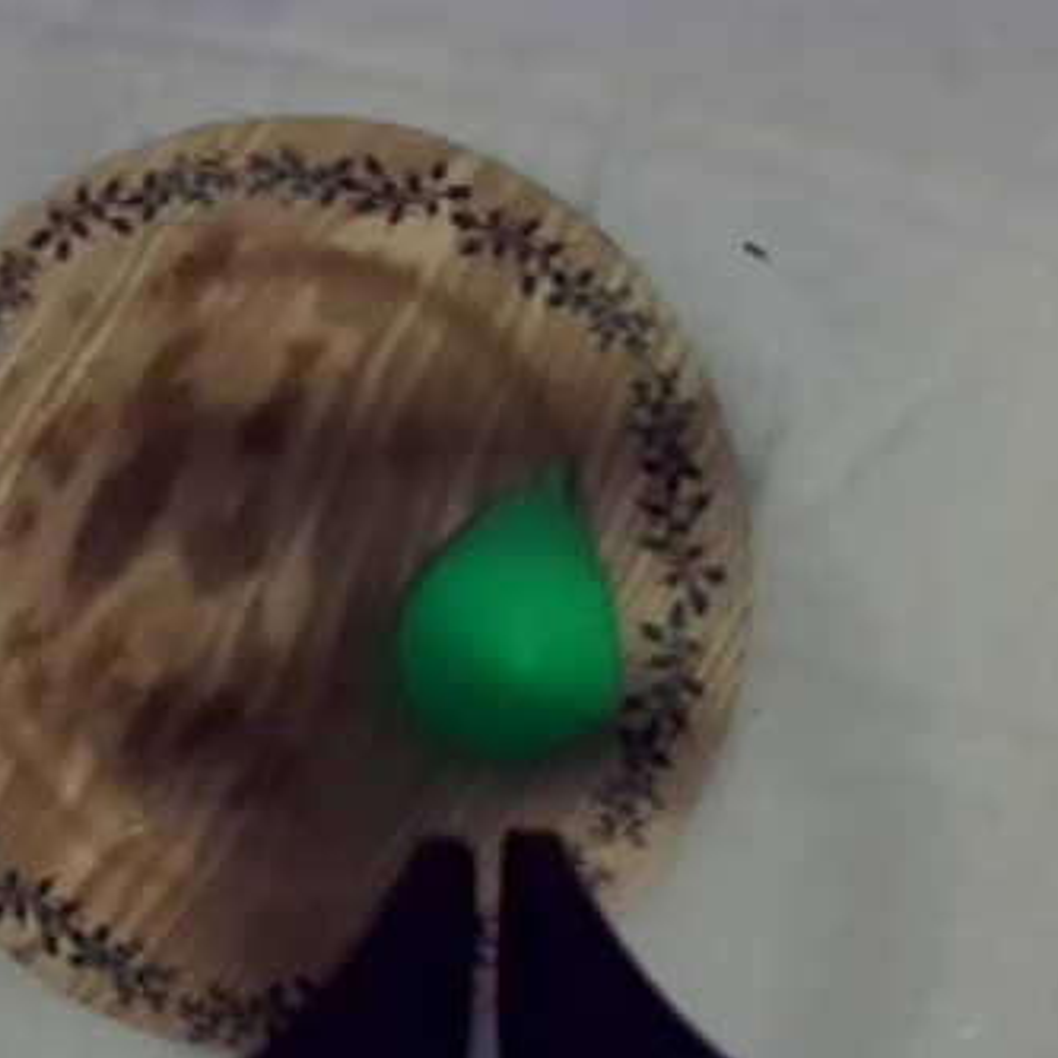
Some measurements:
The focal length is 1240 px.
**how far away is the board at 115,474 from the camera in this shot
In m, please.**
About 0.387 meters.

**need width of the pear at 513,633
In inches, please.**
It measures about 2.4 inches.

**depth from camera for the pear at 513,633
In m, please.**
I'd say 0.328 meters.

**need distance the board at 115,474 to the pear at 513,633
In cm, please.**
Just about 15.2 centimeters.

